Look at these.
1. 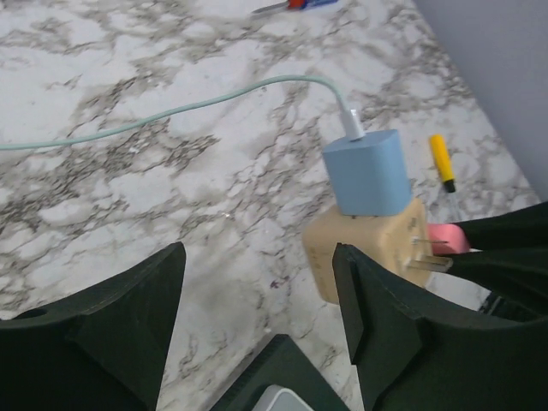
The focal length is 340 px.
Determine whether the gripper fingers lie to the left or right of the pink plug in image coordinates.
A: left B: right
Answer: A
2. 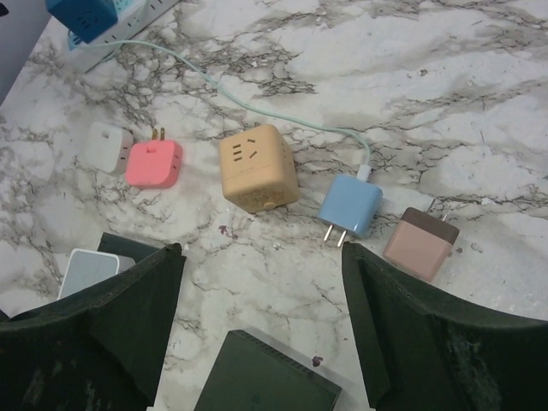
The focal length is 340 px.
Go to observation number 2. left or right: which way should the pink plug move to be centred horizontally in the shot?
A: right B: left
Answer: A
